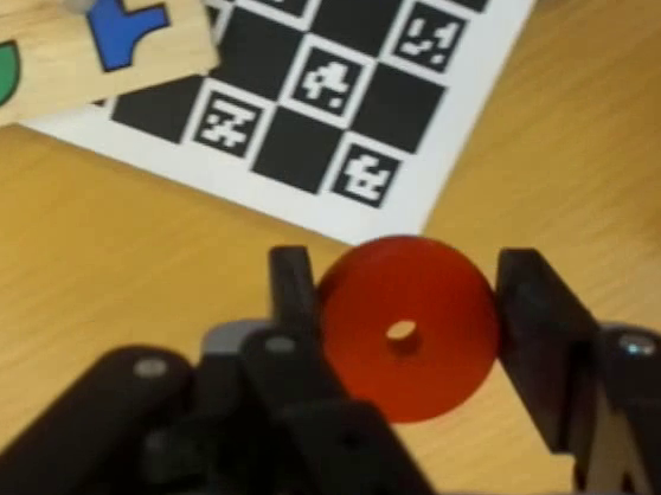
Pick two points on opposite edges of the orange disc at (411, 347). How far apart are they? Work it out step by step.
True size ≈ 3.6 cm
Edge pixels: (402, 237), (418, 421)
Size in pixels = √((418 − 402)² + (421 − 237)²) = 185 px
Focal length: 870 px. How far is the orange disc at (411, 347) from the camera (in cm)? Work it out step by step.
Depth = focal length × true size ÷ size in pixels = 870 × 3.6 ÷ 185 = 16.9 cm
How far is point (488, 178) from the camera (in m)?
0.258
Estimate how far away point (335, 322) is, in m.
0.169
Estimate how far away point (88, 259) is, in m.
0.259
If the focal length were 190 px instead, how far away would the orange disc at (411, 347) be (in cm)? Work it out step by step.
Depth = focal length × true size ÷ size in pixels = 190 × 3.6 ÷ 185 = 3.7 cm
